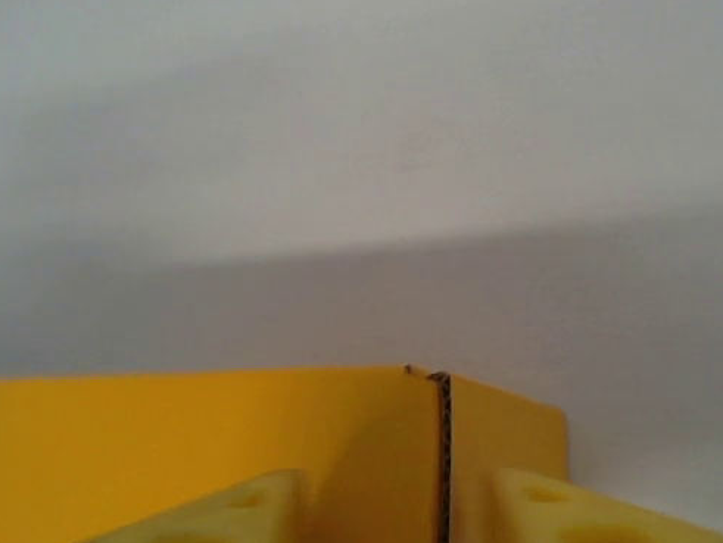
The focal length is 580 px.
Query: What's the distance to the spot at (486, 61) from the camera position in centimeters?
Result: Around 22.6 centimetres.
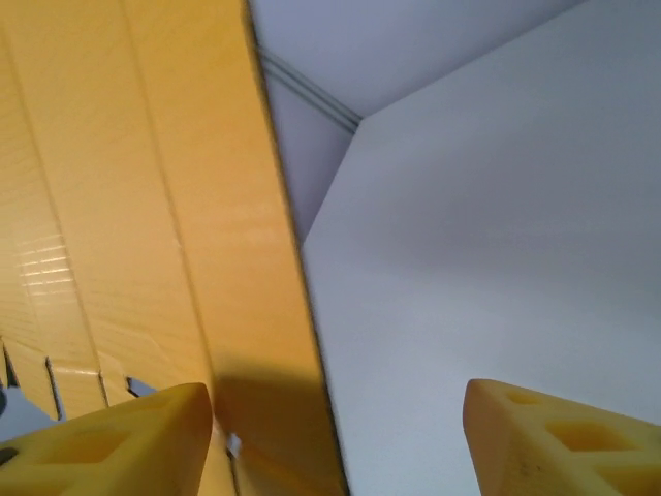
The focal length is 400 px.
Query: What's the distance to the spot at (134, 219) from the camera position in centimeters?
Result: Around 10.7 centimetres.
